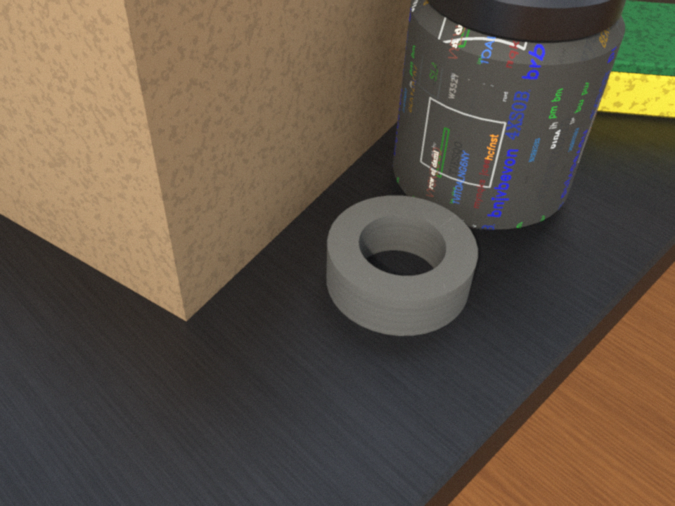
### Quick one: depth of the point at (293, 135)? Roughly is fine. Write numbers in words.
Two hundred fifty-six millimetres

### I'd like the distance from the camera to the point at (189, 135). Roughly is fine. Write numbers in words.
Two hundred three millimetres

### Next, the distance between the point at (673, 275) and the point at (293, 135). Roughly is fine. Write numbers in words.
One thousand two hundred thirty-eight millimetres

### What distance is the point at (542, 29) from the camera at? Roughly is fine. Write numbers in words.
Two hundred nineteen millimetres

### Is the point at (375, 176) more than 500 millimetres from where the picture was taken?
No

